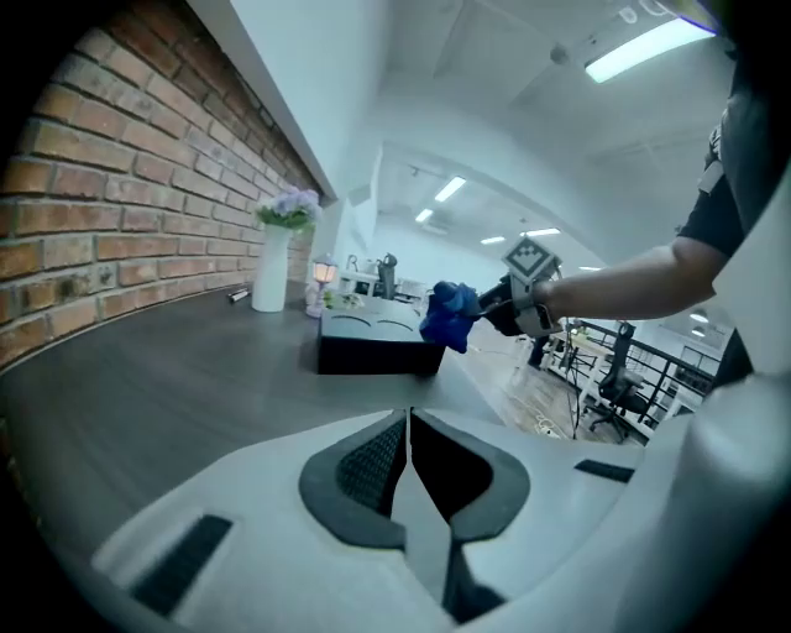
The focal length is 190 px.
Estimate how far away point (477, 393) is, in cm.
33.1
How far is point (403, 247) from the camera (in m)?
4.674
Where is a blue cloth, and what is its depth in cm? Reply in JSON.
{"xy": [454, 308], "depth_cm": 32.9}
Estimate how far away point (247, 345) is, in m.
0.288
